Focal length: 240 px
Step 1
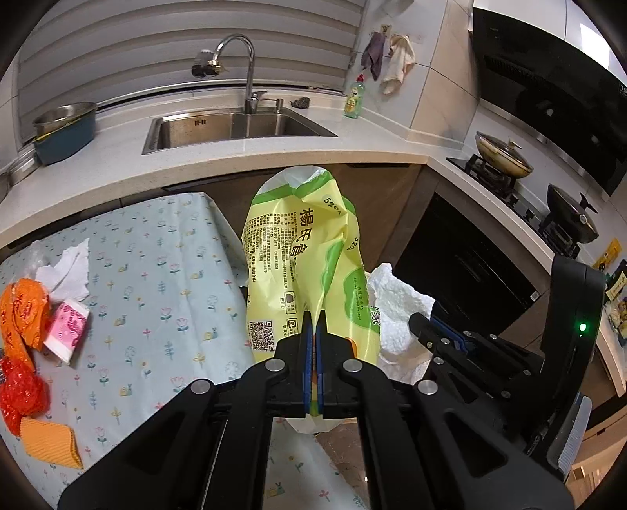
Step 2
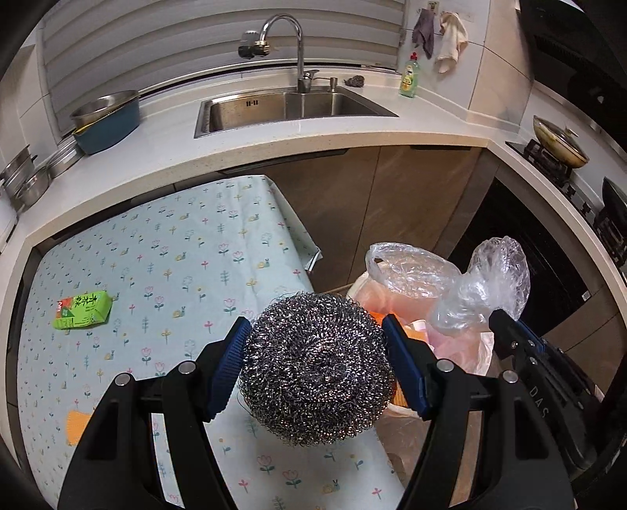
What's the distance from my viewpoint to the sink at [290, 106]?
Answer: Around 0.817 meters
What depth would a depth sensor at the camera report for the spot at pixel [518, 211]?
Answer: Around 0.639 meters
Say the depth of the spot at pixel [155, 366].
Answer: Around 0.229 meters
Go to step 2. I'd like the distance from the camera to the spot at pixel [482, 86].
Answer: Around 0.602 meters
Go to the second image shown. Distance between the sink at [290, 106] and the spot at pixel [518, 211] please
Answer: Around 0.955 meters
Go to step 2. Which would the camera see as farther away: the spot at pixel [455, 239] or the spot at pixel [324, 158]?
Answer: The spot at pixel [455, 239]
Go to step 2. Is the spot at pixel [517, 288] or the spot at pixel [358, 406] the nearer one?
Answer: The spot at pixel [358, 406]
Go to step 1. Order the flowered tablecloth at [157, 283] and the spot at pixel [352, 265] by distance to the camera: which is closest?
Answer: The spot at pixel [352, 265]
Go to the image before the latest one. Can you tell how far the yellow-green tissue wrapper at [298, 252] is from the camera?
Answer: Around 0.148 meters
